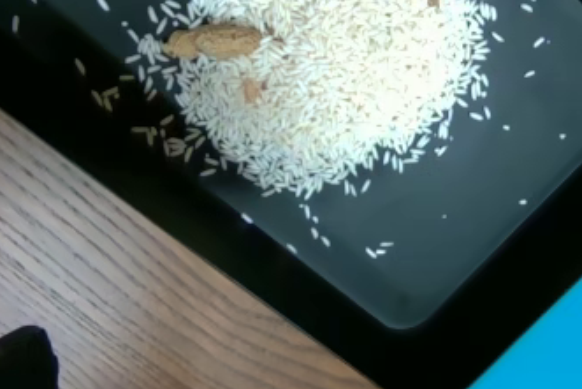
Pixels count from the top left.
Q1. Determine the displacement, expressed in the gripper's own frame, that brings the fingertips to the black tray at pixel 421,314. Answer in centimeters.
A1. right 4.4, down 11.7, forward 14.3

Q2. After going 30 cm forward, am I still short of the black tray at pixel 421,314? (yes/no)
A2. no

